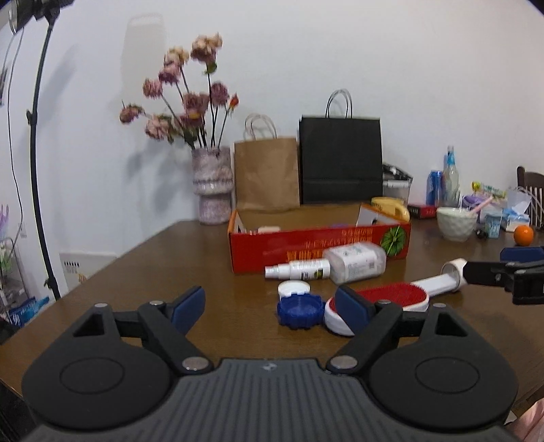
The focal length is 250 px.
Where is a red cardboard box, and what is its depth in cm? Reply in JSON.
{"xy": [288, 246], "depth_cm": 39.3}
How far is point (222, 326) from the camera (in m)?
0.262
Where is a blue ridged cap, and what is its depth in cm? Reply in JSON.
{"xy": [297, 310], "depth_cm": 25.6}
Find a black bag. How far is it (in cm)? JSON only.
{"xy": [340, 151], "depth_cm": 70.9}
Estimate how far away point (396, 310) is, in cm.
8.8
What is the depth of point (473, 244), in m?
0.466
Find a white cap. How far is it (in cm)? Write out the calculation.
Pixel: (289, 287)
Edges: (278, 291), (309, 284)
Apparent size = √((309 − 278)² + (291 − 284)²) = 32 px
Actual size ≈ 4.2 cm
Depth = focal length × actual size ÷ apparent size = 250 × 4.2 ÷ 32 = 32.8 cm
